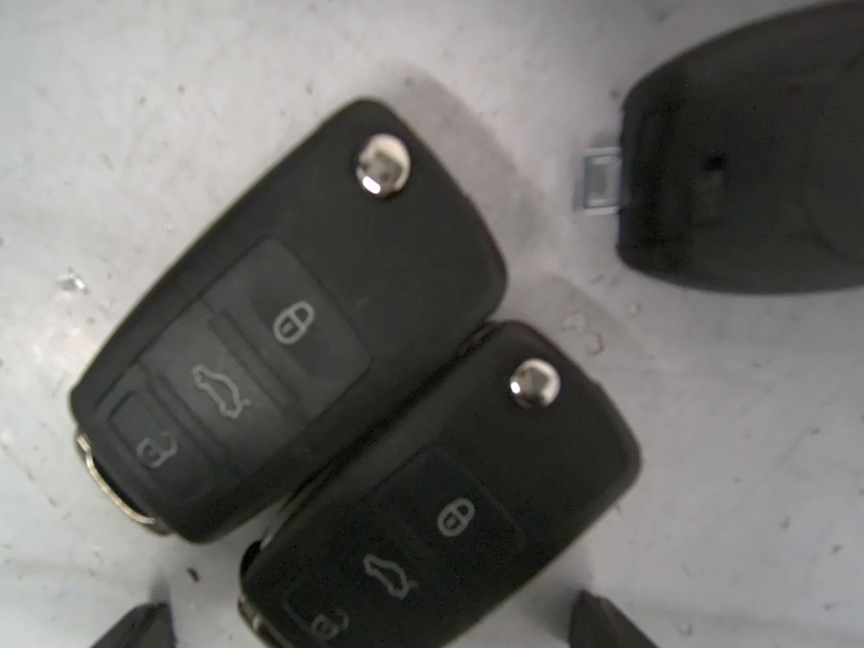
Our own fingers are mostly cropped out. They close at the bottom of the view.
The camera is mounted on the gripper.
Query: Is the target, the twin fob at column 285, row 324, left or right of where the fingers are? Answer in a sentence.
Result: Measured against the claw, the twin fob at column 285, row 324 lies left.
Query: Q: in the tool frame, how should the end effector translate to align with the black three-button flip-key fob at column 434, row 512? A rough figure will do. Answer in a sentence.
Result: In its own frame, the gripper should go toward the black three-button flip-key fob at column 434, row 512 by 1 cm to the right and 4 cm up.
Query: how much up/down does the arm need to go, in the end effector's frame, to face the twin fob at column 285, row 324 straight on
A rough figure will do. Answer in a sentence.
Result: In the gripper's frame, the twin fob at column 285, row 324's up/down displacement from the approach line is 6 cm up.
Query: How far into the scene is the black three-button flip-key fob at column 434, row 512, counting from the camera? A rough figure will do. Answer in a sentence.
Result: From the lens, the black three-button flip-key fob at column 434, row 512 is about 7 cm away.
